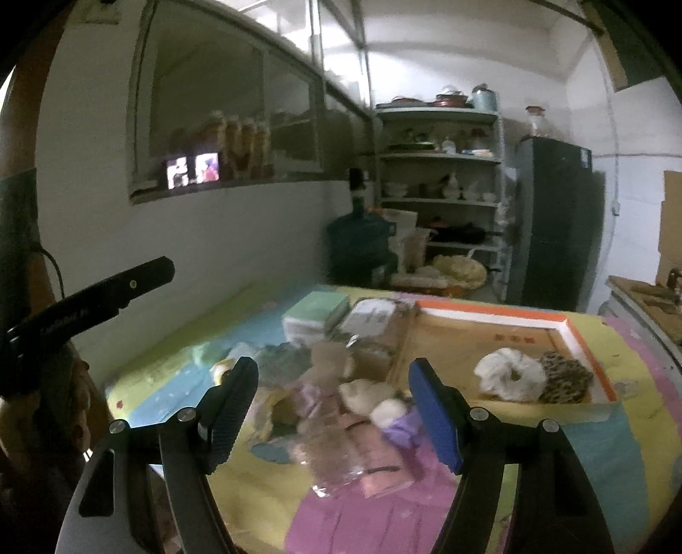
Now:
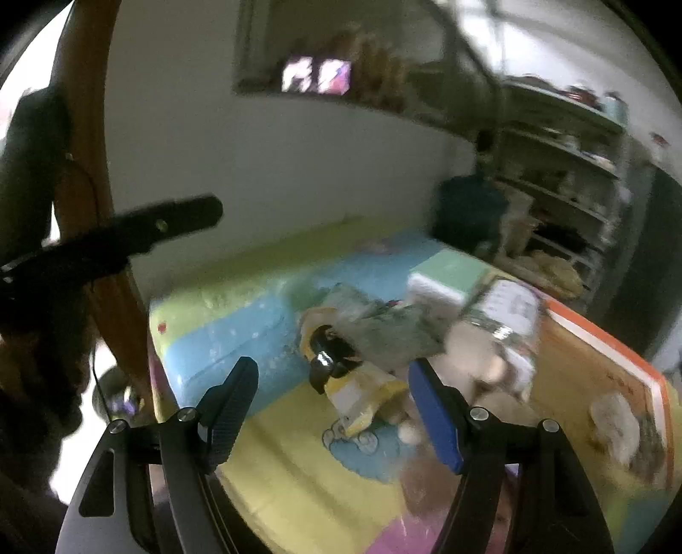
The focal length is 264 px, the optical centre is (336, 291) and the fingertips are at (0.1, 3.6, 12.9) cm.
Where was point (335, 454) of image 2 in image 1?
[256, 454]
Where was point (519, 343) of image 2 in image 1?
[370, 343]
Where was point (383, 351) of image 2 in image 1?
[272, 377]
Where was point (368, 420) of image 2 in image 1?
[270, 425]
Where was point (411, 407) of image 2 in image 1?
[298, 408]
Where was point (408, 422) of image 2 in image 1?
[302, 420]
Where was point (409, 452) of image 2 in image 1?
[307, 440]
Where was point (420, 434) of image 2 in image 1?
[311, 426]
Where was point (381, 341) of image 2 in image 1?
[270, 371]
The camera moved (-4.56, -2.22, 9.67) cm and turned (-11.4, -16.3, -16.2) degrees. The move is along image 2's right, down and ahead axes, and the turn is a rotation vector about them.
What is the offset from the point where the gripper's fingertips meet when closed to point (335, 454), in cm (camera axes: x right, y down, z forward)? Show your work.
Match in image 1: (256, 454)
Lens distortion: significant, but it mostly cancels in the depth
Corrected for the turn = (256, 454) rotated by (11.4, 16.3, 16.2) degrees = (307, 368)
Disparity in y = 368 - 454 = -86 px
Pixels from centre = 368 - 291 = 77 px
Depth = (focal length · move down - pixels from centre · move ahead) / disparity = (264 · (-2.22) - 77 · 9.67) / (-86) = (-586.08 - 744.59) / (-86) = -1330.67 / (-86) = 15.5 cm
Right of the camera ≈ 0.0 cm
Down from the camera ≈ 11.2 cm
From the fingertips = (right, down, depth) - fingertips = (0.0, 11.2, 15.5) - (0.1, 3.6, 12.9) = (-0.1, 7.6, 2.6) cm
Would closing now pinch that exact spot? no
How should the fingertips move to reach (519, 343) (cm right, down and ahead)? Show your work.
Match in image 1: (370, 343)
Lens distortion: too large to triangulate
Estimated depth ≈ 18.1 cm
Right of the camera ≈ 15.6 cm
Down from the camera ≈ 4.5 cm
From the fingertips = (right, down, depth) - fingertips = (15.6, 4.5, 18.1) - (0.1, 3.6, 12.9) = (15.5, 0.9, 5.2) cm
Would closing now pinch that exact spot? no
